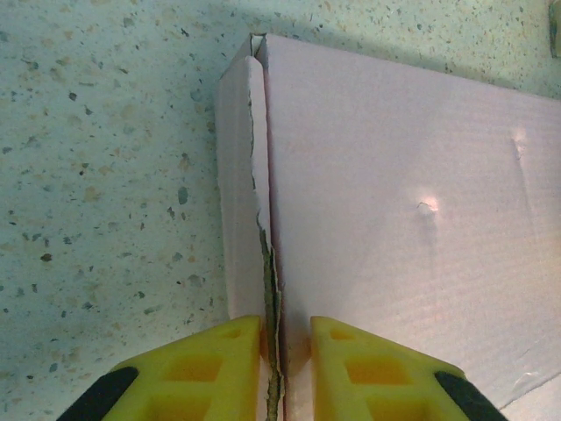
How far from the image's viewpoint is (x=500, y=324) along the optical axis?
140 millimetres

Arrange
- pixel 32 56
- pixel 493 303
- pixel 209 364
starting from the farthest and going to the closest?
1. pixel 493 303
2. pixel 32 56
3. pixel 209 364

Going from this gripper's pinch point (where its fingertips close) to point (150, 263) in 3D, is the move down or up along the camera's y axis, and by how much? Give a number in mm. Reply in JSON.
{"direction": "up", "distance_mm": 18}

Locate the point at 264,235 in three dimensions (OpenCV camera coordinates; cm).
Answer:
(-0.4, 0.7, 8.8)

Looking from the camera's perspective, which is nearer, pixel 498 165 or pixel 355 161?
pixel 355 161

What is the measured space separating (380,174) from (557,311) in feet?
0.441

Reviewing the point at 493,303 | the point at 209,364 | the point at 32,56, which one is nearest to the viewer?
the point at 209,364

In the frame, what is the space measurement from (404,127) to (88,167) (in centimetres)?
10.0

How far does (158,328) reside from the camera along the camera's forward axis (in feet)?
0.353

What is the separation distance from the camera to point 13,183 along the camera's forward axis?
8.9 centimetres

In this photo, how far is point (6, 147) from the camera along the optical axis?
0.088 metres

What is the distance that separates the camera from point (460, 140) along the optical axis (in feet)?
0.424

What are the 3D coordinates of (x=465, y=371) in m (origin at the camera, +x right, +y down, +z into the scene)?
(0.070, 0.061, 0.128)

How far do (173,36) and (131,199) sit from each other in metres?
0.054

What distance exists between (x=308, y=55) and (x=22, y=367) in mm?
115

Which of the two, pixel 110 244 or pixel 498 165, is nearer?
pixel 110 244

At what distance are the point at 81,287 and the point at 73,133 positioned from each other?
0.044 metres

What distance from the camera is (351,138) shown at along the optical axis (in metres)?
0.103

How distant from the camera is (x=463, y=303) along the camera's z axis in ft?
0.418

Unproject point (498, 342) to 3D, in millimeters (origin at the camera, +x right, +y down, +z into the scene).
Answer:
(90, 54, 139)

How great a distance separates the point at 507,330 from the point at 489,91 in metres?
0.100

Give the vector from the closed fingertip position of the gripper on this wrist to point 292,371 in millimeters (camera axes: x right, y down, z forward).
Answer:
(2, 7, -7)

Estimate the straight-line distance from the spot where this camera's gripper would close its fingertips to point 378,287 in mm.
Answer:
33

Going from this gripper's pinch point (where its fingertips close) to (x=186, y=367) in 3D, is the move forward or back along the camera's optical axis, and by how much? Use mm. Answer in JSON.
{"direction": "back", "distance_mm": 23}

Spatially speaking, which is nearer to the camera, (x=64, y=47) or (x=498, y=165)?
(x=64, y=47)

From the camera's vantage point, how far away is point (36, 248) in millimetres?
91

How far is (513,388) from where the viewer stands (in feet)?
0.475
